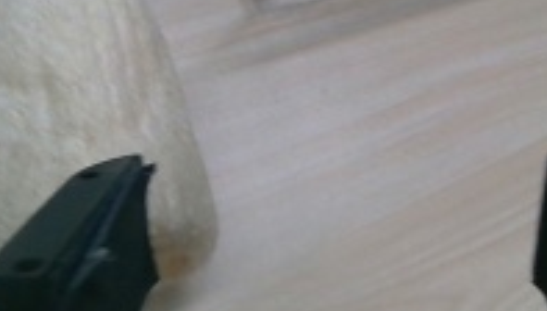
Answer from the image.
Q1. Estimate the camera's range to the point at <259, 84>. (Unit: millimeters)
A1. approx. 225 mm

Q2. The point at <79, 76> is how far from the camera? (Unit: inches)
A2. approx. 5.5 in

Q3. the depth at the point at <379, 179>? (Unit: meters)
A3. approx. 0.226 m

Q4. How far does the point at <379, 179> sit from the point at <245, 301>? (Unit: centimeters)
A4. approx. 6.9 cm

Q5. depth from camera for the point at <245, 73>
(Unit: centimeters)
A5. approx. 22.5 cm

